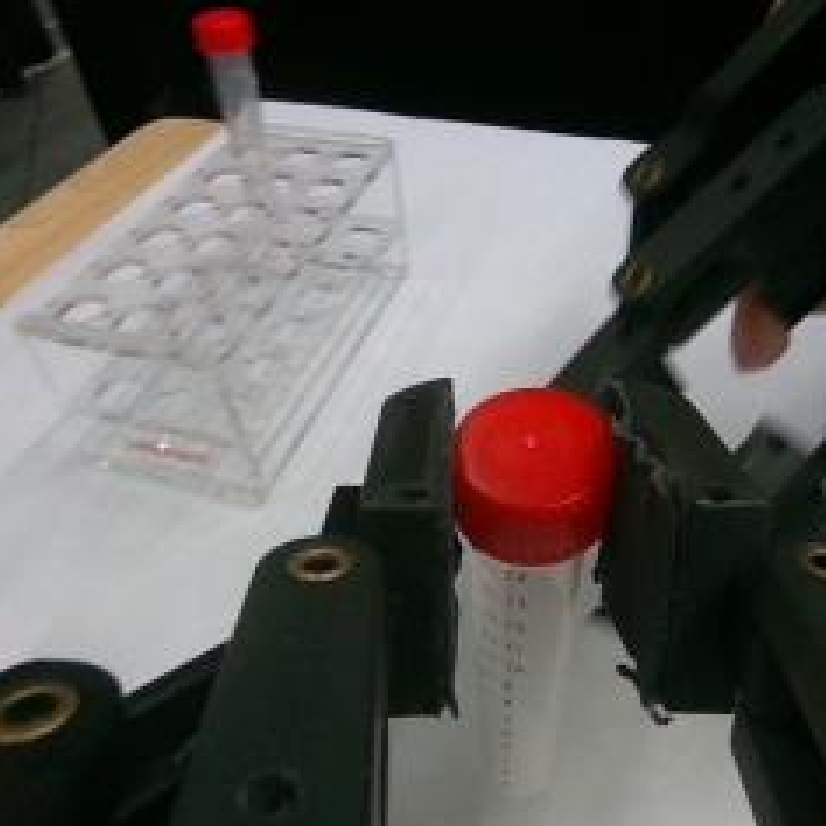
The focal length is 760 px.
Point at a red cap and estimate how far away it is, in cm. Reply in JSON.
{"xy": [533, 446], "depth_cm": 8.6}
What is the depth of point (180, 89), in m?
1.361
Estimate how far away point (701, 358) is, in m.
0.331
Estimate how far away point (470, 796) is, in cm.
21.2
